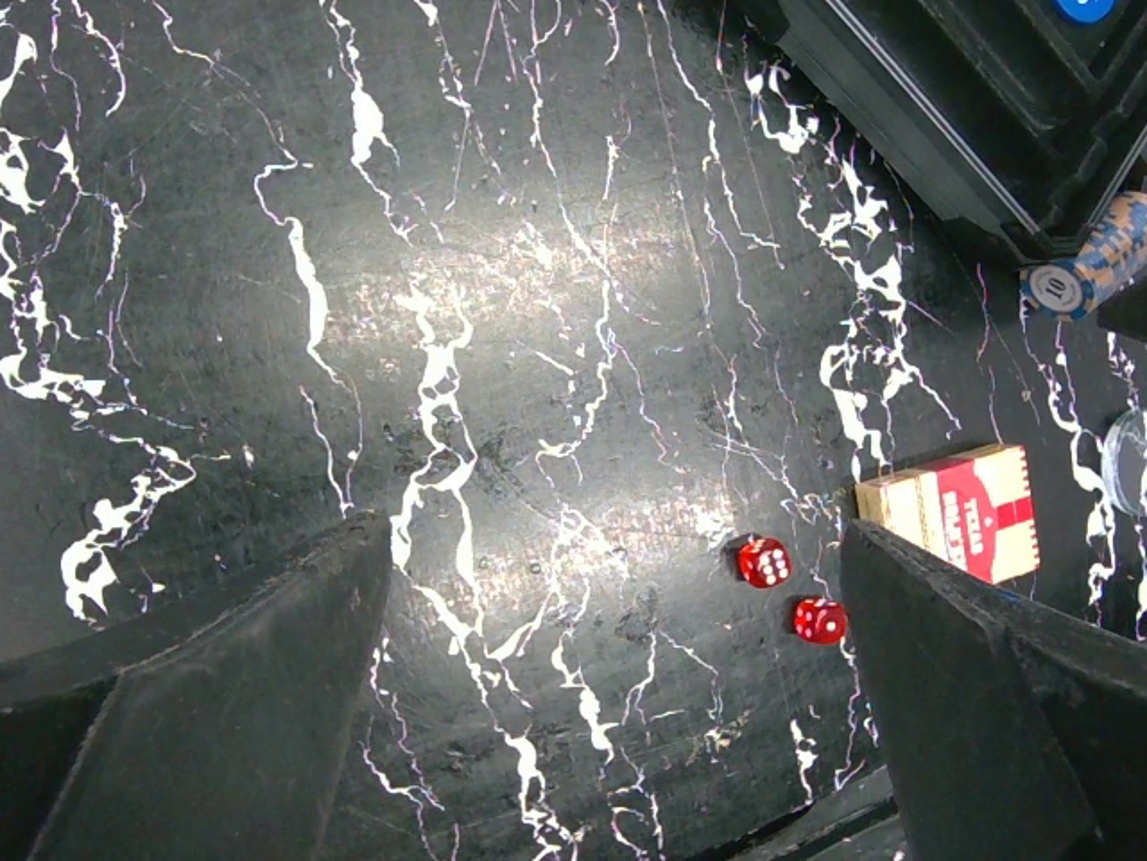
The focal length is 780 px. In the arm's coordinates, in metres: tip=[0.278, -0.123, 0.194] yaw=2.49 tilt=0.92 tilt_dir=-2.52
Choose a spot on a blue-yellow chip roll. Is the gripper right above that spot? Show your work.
Blue-yellow chip roll: pixel (1067, 286)
Going straight down, the gripper lands at: (461, 476)
Gap right in the image ≈ 0.297 m
Gap up in the image ≈ 0.091 m
Image right, in the arm's axes = (cos(yaw), sin(yaw)) = (cos(2.49), sin(2.49)) = (-0.795, 0.606)
Image up, in the arm's axes = (-sin(yaw), cos(yaw)) = (-0.606, -0.795)
Move = gap right × image right + gap up × image up = 0.297 × (-0.795, 0.606) + 0.091 × (-0.606, -0.795) = (-0.291, 0.108) m
Target = tip + move = (0.278, -0.123) + (-0.291, 0.108) = (-0.013, -0.015) m
Length of the move = √((-0.291)² + 0.108²) = 0.310 m
Lined up (within 0.02 m)? 0.310 ≥ 0.02, so no
